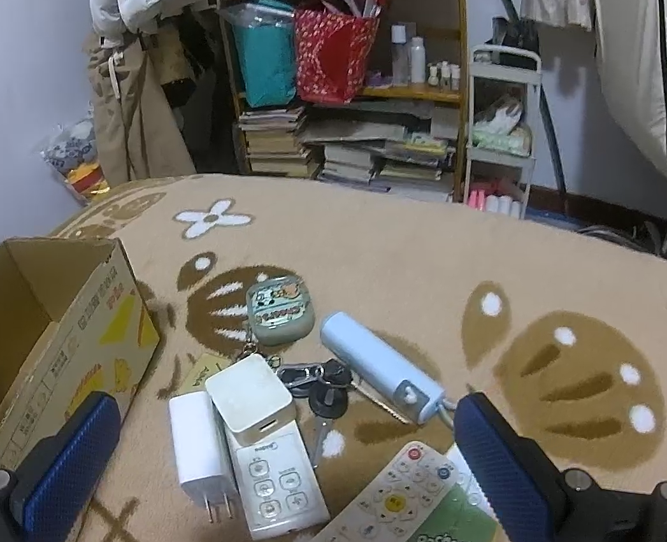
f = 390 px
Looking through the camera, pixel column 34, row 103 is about 0.934 m away.
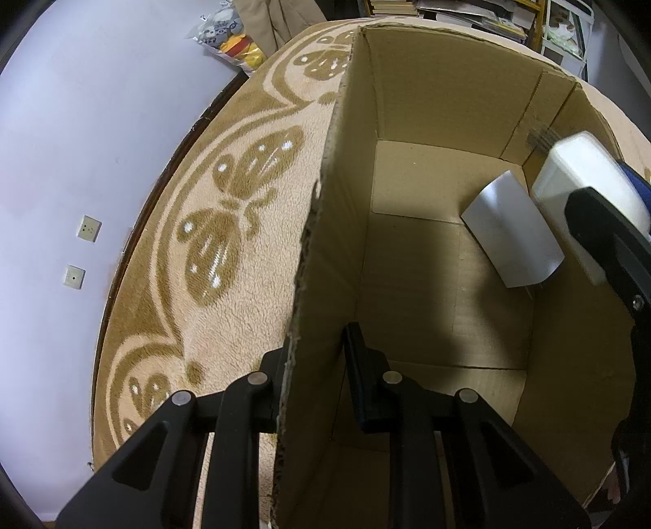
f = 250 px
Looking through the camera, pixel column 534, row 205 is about 0.100 m away.
